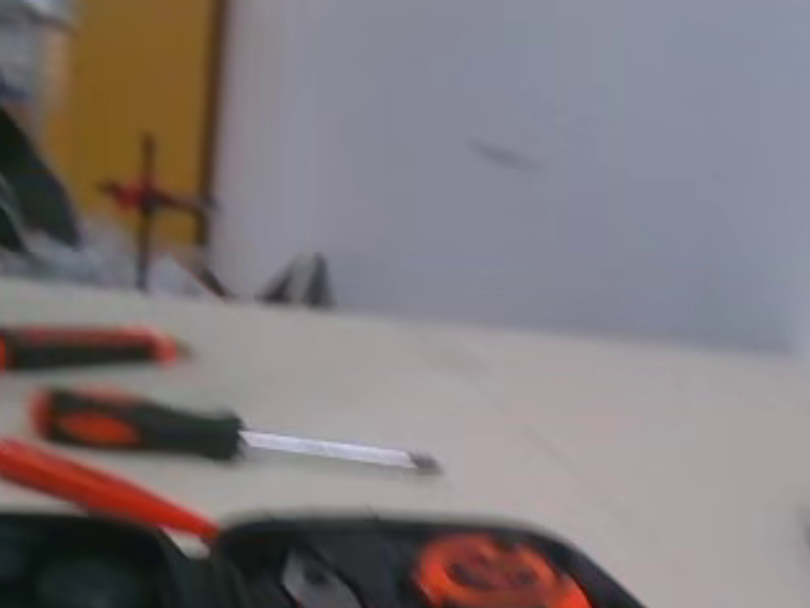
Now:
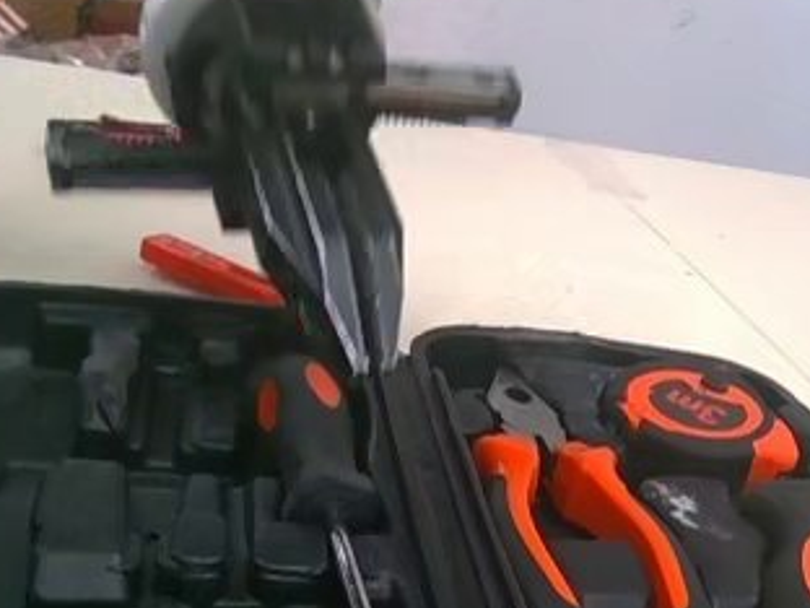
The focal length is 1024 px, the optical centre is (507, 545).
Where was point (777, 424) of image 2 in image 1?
[568, 583]
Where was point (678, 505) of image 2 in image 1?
out of view
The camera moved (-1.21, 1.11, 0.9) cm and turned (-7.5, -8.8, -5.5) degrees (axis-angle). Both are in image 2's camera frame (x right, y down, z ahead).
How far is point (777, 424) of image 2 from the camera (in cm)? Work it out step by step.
In image 1: (568, 583)
Lens distortion: small
Corrected for the turn = (568, 583) rotated by (7.5, 8.8, 5.5) degrees = (732, 462)
Disparity in x = 732 - 777 = -45 px
Pixels from centre = 732 - 507 = 225 px
Depth = (focal length · move right - pixels from centre · move ahead) / disparity = (1024 · (-1.21) - 225 · 0.9) / (-45) = (-1239.04 - 202.5) / (-45) = -1441.54 / (-45) = 32.0 cm
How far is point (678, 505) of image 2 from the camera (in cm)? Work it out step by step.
In image 1: out of view, so can't triangulate
Estimated depth ≈ 28.3 cm
